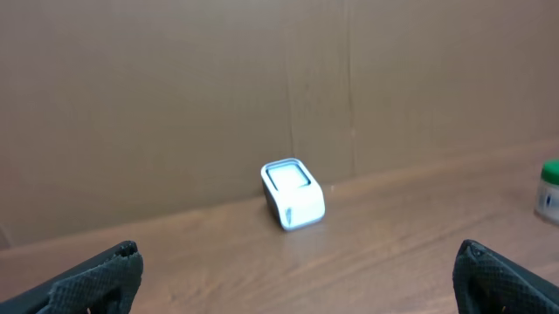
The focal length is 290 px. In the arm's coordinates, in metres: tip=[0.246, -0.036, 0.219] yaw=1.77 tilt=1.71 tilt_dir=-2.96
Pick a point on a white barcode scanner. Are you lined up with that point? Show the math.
White barcode scanner: at (292, 187)
Where the gripper would land if lowered straight down: below the image
Error right in the image ≈ 0.006 m
Error up in the image ≈ 0.402 m
Image right, in the arm's axes = (cos(yaw), sin(yaw)) = (cos(1.77), sin(1.77)) = (-0.198, 0.980)
Image up, in the arm's axes = (-sin(yaw), cos(yaw)) = (-0.980, -0.198)
Move = error right × image right + error up × image up = 0.006 × (-0.198, 0.980) + 0.402 × (-0.980, -0.198) = (-0.395, -0.074) m
Goal = tip + move = (0.246, -0.036) + (-0.395, -0.074) = (-0.149, -0.110) m
Distance to move = √((-0.395)² + (-0.074)²) = 0.402 m
Lined up (within 0.02 m)? 0.402 ≥ 0.02, so no
